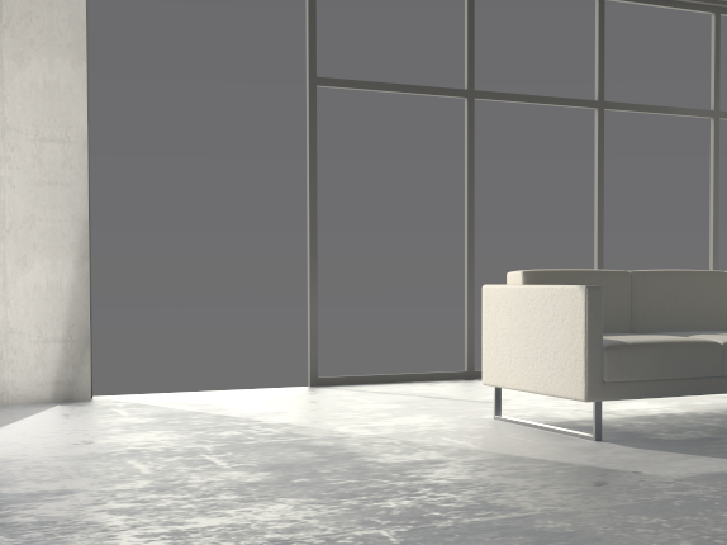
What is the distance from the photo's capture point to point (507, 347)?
15.4ft

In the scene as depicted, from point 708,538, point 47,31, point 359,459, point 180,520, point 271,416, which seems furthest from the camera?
point 47,31

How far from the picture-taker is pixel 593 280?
4885mm

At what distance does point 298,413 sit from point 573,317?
4.93 ft

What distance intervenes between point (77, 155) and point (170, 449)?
7.26 feet

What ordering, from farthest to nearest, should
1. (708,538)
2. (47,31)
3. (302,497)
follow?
(47,31), (302,497), (708,538)

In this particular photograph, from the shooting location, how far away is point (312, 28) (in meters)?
6.46

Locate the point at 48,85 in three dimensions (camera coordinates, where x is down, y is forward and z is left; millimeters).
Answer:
(-925, 5732, 1560)

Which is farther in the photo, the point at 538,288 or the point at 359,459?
the point at 538,288

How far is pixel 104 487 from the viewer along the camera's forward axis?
335cm

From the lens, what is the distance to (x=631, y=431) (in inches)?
176

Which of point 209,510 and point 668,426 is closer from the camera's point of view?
point 209,510

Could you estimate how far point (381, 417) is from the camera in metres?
4.98

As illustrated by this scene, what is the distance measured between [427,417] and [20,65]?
8.75 ft

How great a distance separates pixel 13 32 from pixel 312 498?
3482 mm

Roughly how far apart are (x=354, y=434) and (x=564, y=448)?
0.88 meters

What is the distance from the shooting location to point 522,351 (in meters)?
4.59

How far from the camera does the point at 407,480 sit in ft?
11.2

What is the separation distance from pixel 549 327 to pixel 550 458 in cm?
74

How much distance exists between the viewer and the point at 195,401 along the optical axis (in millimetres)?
5733

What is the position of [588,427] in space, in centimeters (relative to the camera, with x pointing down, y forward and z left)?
(64, 459, -93)

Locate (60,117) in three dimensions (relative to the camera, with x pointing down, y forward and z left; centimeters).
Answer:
(-77, 575, 151)

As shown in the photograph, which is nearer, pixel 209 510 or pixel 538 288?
pixel 209 510
